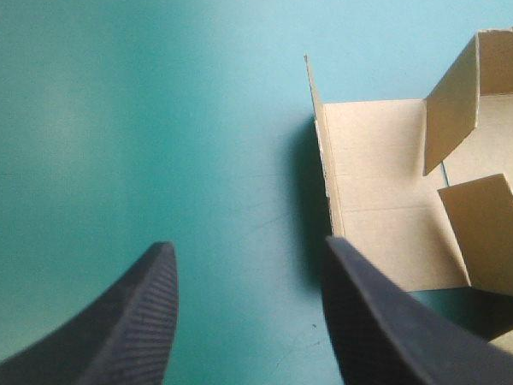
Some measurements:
| the box at <385, 189> horizontal side vs hand | Right. |
| tool tip to the box at <385, 189> along axis | 25 centimetres. |
